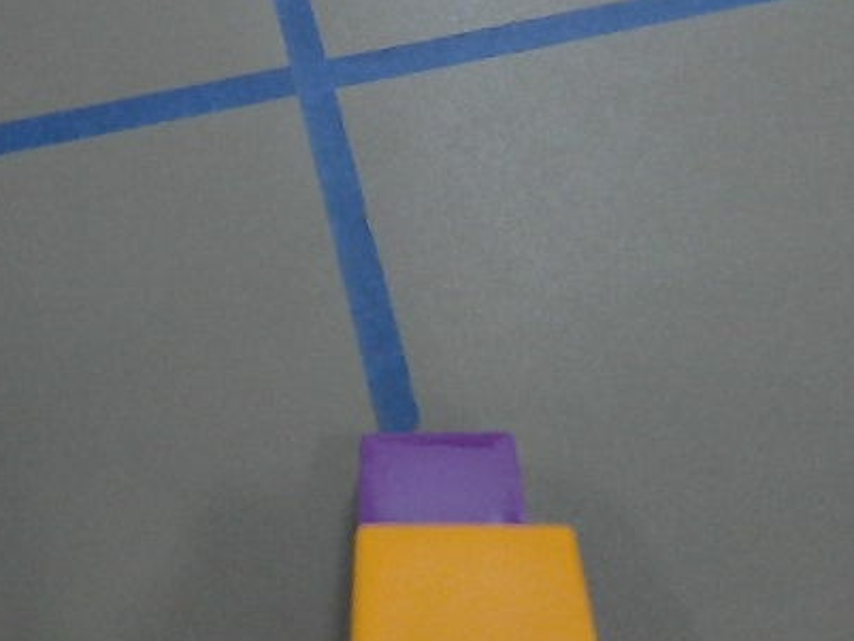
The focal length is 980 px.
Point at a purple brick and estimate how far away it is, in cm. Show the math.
Location: (418, 478)
Edge pixels: (360, 478), (520, 478)
Span in the image = 520 - 360 = 160 px
True span ≈ 2.9 cm
Distance from the camera = focal length * true span / span in the image = 980 * 2.9 / 160 = 17.8 cm
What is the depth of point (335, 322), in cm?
23.3
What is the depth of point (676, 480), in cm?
21.5
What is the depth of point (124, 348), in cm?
23.0
